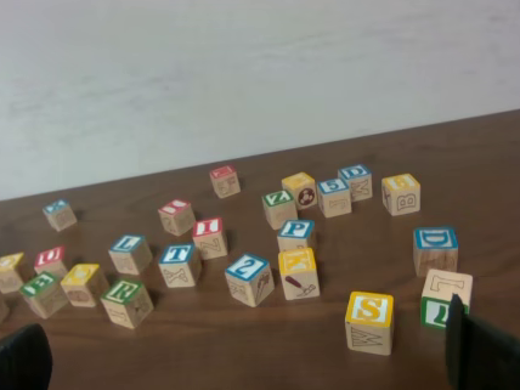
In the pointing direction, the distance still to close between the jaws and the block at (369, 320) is 5.6 in.
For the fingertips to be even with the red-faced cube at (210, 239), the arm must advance 11.2 in.
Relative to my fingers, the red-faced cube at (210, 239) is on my left.
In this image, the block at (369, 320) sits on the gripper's right.
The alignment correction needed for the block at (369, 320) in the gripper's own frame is 3.4 in to the right and 4.2 in down.
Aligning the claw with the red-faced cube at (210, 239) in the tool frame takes 1.4 in to the left and 4.8 in down.
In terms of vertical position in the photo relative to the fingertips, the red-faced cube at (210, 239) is further up.
